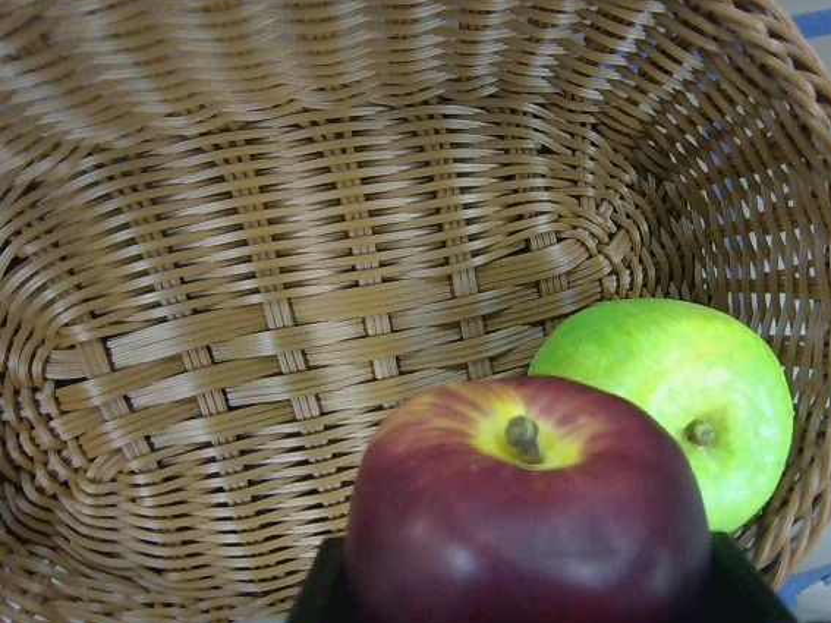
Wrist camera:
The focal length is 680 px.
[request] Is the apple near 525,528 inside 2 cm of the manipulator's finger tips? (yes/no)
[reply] no
